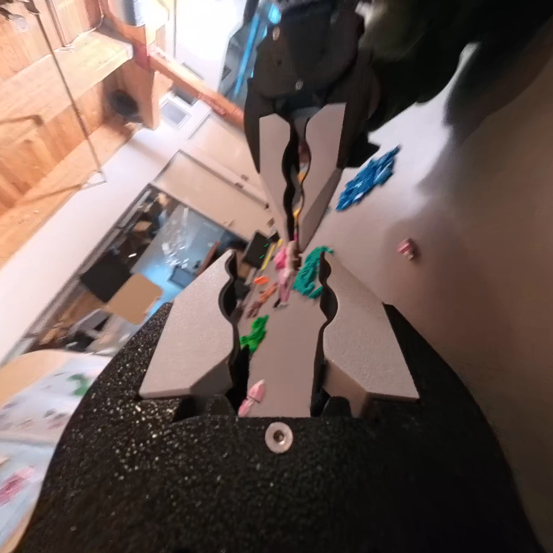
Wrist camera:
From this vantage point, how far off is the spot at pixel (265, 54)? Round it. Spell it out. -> Sixteen centimetres
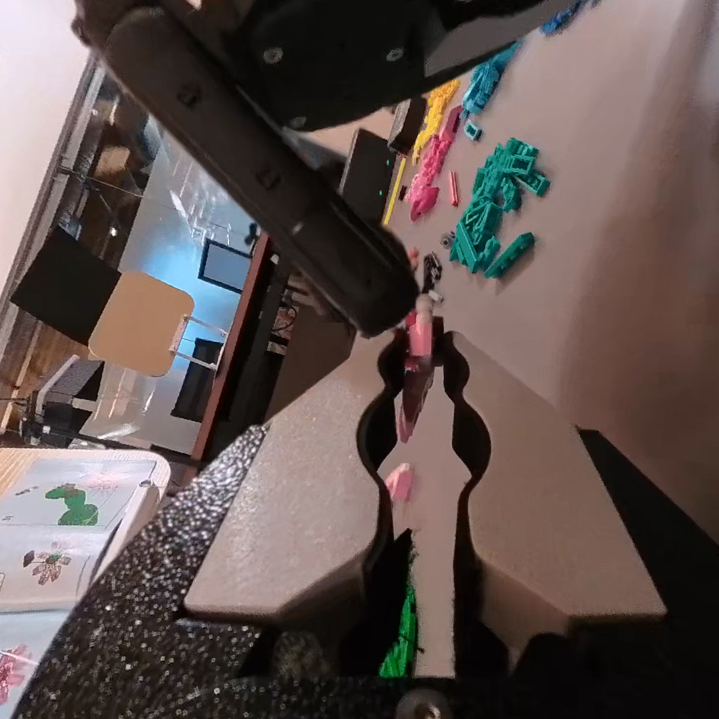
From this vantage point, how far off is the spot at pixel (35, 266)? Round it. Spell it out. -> One hundred fifty-one centimetres
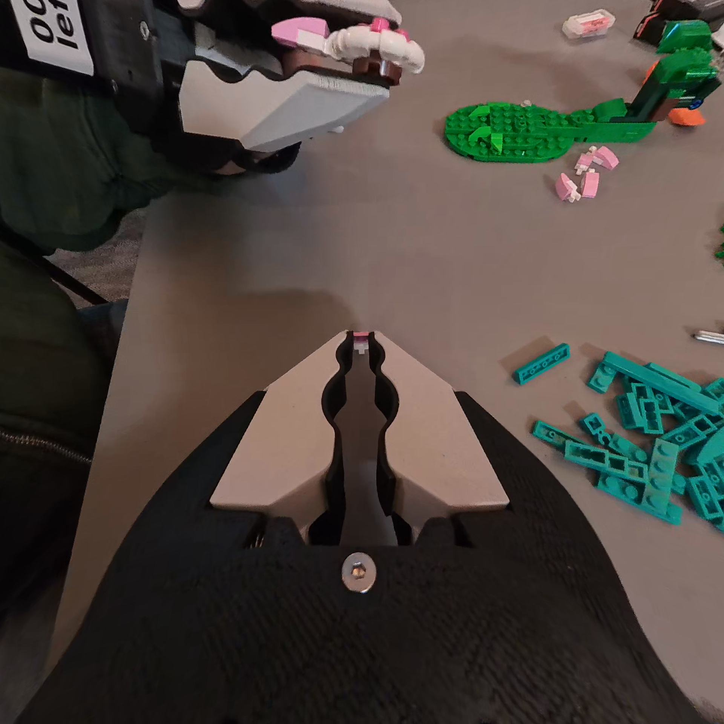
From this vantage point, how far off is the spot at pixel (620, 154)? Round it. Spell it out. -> Twenty-two centimetres
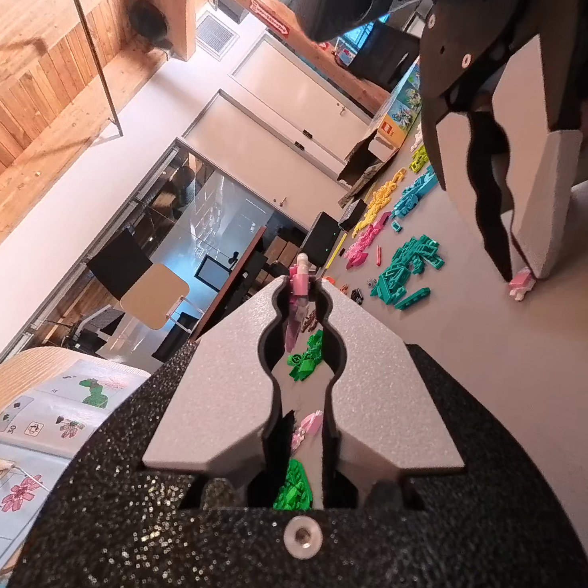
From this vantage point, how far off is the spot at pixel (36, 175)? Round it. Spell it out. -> Three hundred fifty-eight centimetres
